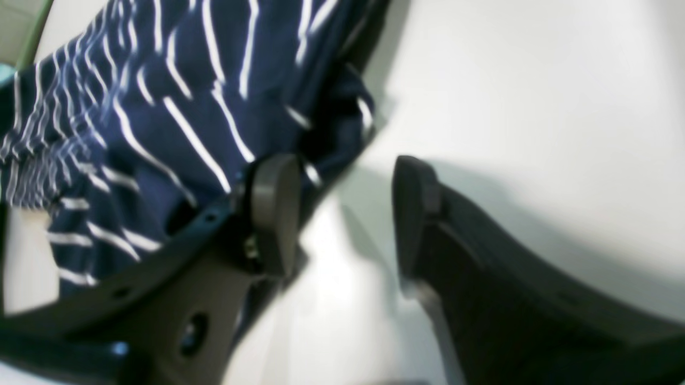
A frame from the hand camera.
Pixel (217, 284) appears at a camera distance of 3.0 inches.
The range from the camera to pixel (260, 324) is 5.7 inches.
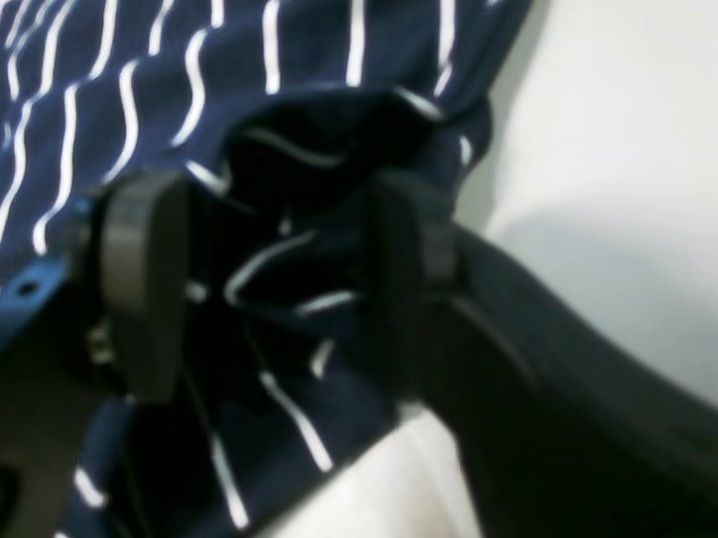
Pixel (524, 88) appears at a camera distance of 5.7 inches.
The range from the camera to pixel (684, 15) is 5.4 inches.
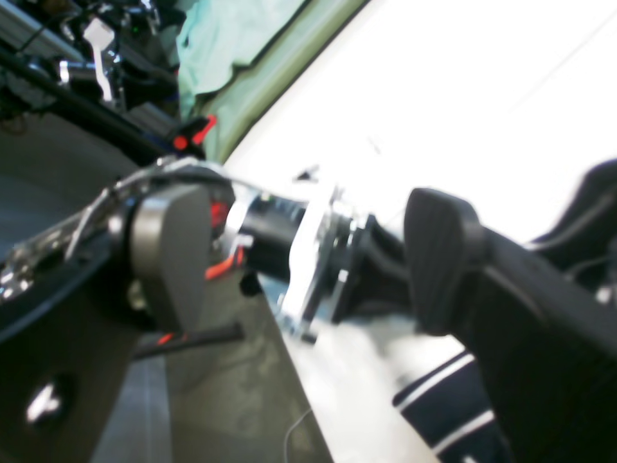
Pixel (210, 128) appears at a camera distance of 21.9 inches.
The range from the camera to pixel (373, 137) is 14.6 inches.
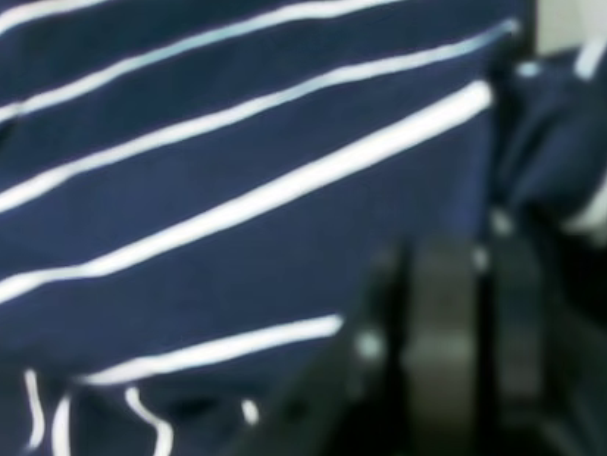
Pixel (321, 424) appears at a camera distance of 3.2 inches.
The range from the camera to pixel (185, 125) is 8.0 inches.
